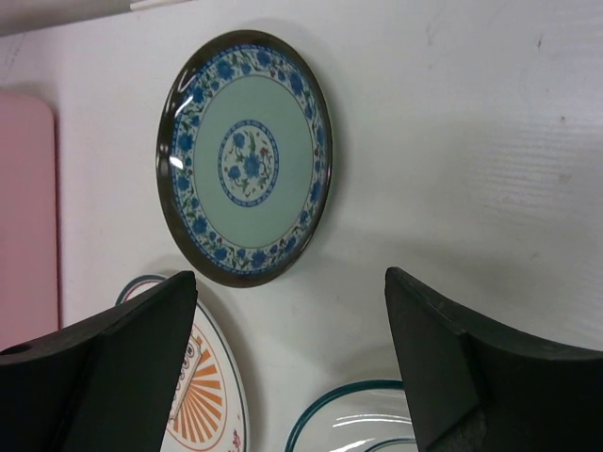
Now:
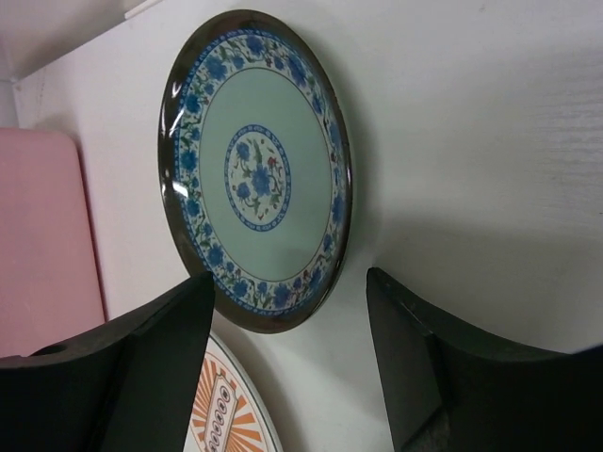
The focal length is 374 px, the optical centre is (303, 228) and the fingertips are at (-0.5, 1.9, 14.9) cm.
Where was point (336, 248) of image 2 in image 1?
[312, 220]
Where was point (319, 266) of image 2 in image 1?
[295, 235]
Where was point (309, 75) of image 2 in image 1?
[306, 89]
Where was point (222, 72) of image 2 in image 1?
[230, 74]
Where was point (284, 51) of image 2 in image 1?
[288, 68]
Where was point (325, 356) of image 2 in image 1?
[288, 309]
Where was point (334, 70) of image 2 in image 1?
[325, 87]
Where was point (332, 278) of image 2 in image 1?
[303, 244]
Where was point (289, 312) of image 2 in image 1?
[265, 271]
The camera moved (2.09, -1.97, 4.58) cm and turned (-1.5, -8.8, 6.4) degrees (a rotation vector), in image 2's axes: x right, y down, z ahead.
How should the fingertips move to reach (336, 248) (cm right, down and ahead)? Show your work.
Match in image 1: (312, 220)
Lens distortion: small
Without the rotation = (312, 220) rotated by (1.5, 8.8, -6.4) degrees = (369, 206)
Parallax in y = 206 − 248 = -42 px
Pixels from centre = 206 − 228 = -22 px
Depth = (focal length × move down − pixels from centre × move ahead) / parallax = (374 × (-1.97) − (-22) × 4.58) / (-42) = (-736.78 − (-100.76)) / (-42) = -636.02 / (-42) = 15.1 cm
Right of the camera = (x − centre x) × depth / focal length = (336 − 303) × 15.1 / 374 = 1.3 cm
Down from the camera = (y − centre y) × depth / focal length = (248 − 228) × 15.1 / 374 = 0.8 cm
From the fingertips = (right, down, depth) − fingertips = (1.3, 0.8, 15.1) − (-0.5, 1.9, 14.9) = (1.8, -1.1, 0.2) cm
Between the fingers? maybe
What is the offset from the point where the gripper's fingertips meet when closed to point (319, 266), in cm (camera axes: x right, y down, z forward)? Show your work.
Match in image 1: (295, 235)
Lens distortion: small
Without the rotation = (295, 235) rotated by (1.5, 8.8, -6.4) degrees = (353, 223)
Parallax in y = 223 − 266 = -43 px
Pixels from centre = 223 − 228 = -5 px
Depth = (focal length × move down − pixels from centre × move ahead) / parallax = (374 × (-1.97) − (-5) × 4.58) / (-43) = (-736.78 − (-22.9)) / (-43) = -713.88 / (-43) = 16.6 cm
Right of the camera = (x − centre x) × depth / focal length = (319 − 303) × 16.6 / 374 = 0.7 cm
Down from the camera = (y − centre y) × depth / focal length = (266 − 228) × 16.6 / 374 = 1.7 cm
From the fingertips = (right, down, depth) − fingertips = (0.7, 1.7, 16.6) − (-0.5, 1.9, 14.9) = (1.2, -0.2, 1.7) cm
Between the fingers? maybe
